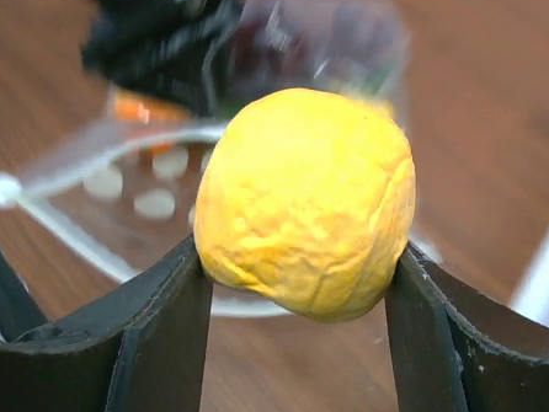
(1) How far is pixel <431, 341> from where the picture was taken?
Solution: 9.2 cm
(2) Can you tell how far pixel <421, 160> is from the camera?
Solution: 36.0 cm
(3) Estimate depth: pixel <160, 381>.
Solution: 9.2 cm
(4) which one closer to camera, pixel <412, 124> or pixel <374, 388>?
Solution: Pixel <374, 388>
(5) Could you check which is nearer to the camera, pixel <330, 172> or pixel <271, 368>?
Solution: Pixel <330, 172>
